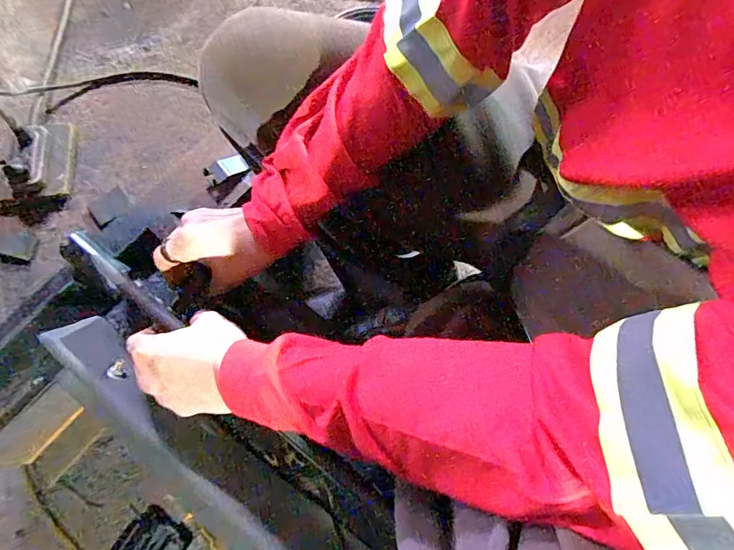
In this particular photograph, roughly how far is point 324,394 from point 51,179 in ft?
2.493

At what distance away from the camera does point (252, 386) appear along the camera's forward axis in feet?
1.075

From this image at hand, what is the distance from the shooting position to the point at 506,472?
0.783 feet

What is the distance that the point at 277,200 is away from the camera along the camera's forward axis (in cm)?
40.6

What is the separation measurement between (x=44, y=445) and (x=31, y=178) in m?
0.440

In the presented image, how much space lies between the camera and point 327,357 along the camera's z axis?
1.071 ft

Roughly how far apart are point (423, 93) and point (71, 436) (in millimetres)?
709

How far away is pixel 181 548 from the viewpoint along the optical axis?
0.637m

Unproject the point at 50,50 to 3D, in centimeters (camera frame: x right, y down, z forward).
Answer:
(-65.3, -46.3, 96.4)

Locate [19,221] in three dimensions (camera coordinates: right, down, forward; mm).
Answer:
(-593, -92, 798)

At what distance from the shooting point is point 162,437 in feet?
1.306

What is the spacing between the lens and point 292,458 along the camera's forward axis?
439mm

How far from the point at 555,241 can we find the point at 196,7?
96.1 centimetres

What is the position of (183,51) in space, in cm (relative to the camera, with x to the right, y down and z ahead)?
(-37.7, -45.9, 95.9)

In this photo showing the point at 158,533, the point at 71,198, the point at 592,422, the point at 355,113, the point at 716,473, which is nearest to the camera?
the point at 716,473

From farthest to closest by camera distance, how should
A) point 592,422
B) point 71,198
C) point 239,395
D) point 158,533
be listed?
point 71,198
point 158,533
point 239,395
point 592,422

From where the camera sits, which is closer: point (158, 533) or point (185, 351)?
point (185, 351)

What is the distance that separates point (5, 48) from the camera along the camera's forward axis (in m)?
0.954

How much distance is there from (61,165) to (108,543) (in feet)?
2.042

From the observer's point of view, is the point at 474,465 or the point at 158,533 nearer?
the point at 474,465

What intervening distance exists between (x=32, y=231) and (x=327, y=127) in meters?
0.683

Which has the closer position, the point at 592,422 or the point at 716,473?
the point at 716,473

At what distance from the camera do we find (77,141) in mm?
857
